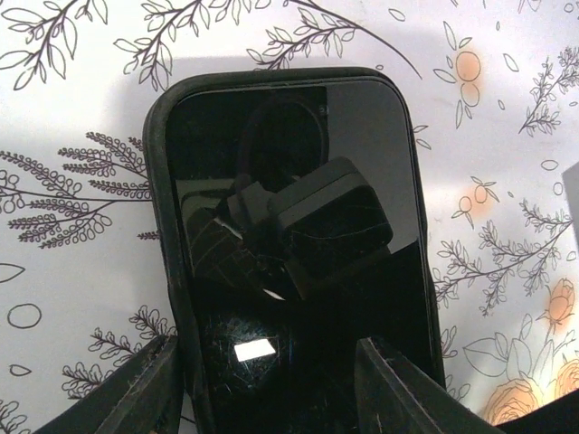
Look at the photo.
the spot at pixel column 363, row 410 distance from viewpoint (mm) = 91
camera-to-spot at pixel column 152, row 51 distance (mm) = 93
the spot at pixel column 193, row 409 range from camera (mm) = 89
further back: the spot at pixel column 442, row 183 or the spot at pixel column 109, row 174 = spot at pixel column 442, row 183
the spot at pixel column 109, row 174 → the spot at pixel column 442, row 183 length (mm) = 108
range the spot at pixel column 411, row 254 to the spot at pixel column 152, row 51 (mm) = 88
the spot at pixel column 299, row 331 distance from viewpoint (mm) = 98
